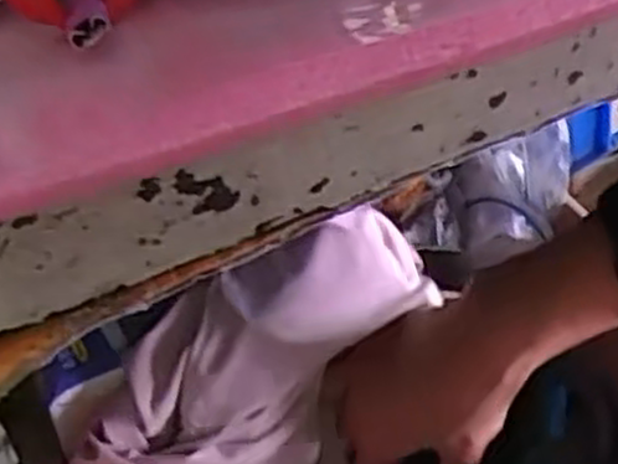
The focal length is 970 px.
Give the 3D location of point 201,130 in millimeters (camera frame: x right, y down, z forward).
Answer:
(-17, -16, 158)

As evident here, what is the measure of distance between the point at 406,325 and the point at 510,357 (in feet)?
0.216

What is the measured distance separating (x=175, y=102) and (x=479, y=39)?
0.057 meters

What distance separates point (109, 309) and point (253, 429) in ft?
0.945

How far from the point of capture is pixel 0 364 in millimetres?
193

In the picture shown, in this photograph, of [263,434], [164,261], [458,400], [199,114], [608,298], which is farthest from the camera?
[263,434]

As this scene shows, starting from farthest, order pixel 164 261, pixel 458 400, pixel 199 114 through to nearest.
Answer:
pixel 458 400, pixel 164 261, pixel 199 114

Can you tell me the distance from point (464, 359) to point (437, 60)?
280 millimetres

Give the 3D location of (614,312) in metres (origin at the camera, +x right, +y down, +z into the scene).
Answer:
(0.126, 0.033, 0.396)

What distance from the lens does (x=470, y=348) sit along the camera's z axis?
1.421ft

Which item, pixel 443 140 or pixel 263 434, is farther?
pixel 263 434

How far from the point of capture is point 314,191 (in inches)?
8.09

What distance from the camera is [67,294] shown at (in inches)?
7.48

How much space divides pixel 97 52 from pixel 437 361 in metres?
0.306

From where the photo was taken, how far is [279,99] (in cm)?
16.4

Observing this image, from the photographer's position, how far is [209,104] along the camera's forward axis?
0.161 m

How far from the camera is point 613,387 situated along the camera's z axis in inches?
22.01

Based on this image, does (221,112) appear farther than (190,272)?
No

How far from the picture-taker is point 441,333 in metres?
0.448

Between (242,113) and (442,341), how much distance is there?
30.2 cm

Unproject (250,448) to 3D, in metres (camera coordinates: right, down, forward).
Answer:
(-0.028, 0.104, 0.473)

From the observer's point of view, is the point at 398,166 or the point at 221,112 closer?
the point at 221,112

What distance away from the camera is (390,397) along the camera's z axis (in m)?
0.466
